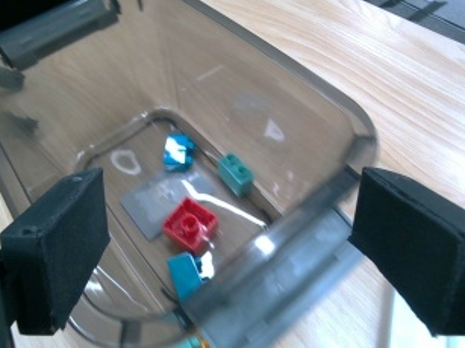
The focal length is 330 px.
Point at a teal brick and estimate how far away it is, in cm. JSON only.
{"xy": [235, 173], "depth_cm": 27.8}
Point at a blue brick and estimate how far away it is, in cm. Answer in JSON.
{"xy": [177, 150], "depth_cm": 29.7}
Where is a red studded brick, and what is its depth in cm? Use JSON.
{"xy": [188, 224], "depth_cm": 26.3}
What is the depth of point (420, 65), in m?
0.352
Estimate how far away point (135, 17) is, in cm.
27.5
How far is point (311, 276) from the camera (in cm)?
14.4
